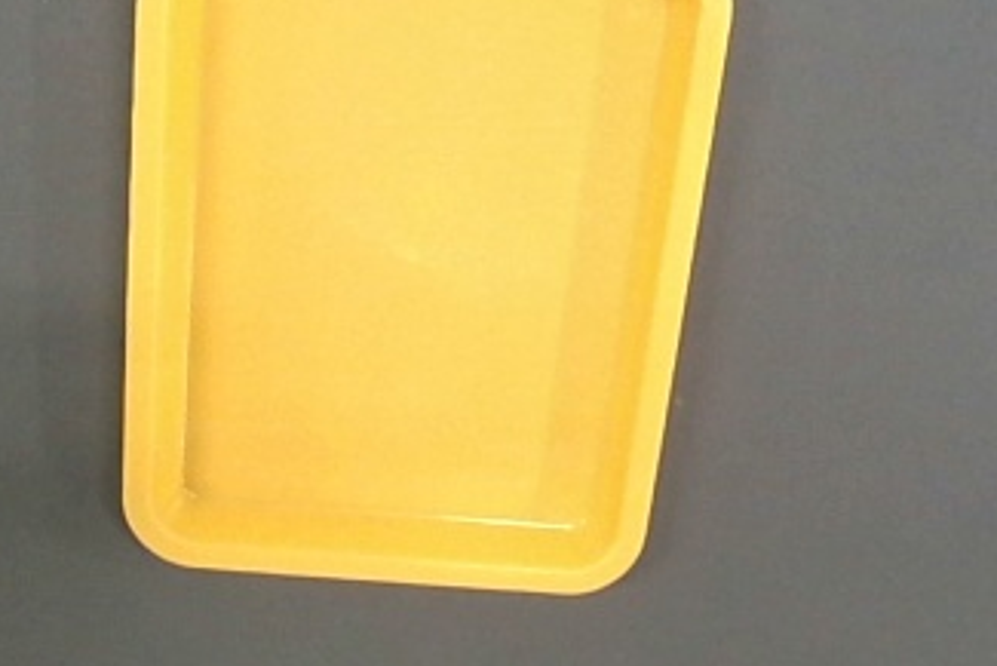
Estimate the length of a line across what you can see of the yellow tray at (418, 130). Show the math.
Real size ≈ 26.4 cm
Edges: (132, 211), (686, 276)
Size in pixels = √((686 - 132)² + (276 - 211)²) = 558 px
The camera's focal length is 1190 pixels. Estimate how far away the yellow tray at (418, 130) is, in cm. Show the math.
Depth = focal length × real size / size in pixels = 1190 × 26.4 / 558 = 56.3 cm
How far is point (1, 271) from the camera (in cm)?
58.5
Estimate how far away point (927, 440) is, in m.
0.637
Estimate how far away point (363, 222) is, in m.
0.584
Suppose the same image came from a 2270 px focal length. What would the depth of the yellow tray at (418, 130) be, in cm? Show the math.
Depth = focal length × real size / size in pixels = 2270 × 26.4 / 558 = 107.4 cm
